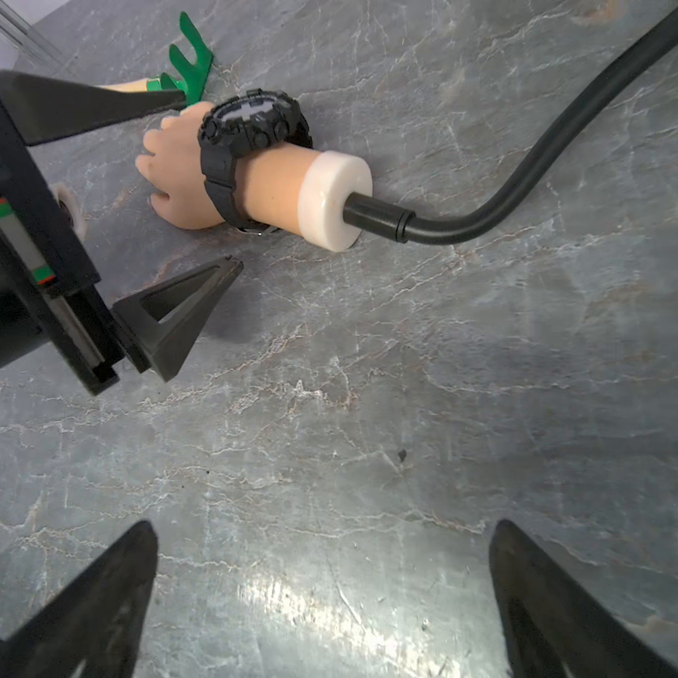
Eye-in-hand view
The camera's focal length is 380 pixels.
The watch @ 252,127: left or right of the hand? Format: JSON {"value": "left"}
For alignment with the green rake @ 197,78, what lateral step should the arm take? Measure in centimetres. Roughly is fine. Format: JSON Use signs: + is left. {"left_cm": 11}
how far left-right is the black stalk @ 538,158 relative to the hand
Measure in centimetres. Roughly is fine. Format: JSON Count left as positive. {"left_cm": -10}
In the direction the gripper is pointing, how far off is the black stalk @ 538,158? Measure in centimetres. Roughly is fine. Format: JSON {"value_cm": 14}
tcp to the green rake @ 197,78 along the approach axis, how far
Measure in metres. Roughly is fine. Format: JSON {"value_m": 0.33}
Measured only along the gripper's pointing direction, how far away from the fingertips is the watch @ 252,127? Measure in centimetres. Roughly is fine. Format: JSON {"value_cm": 16}
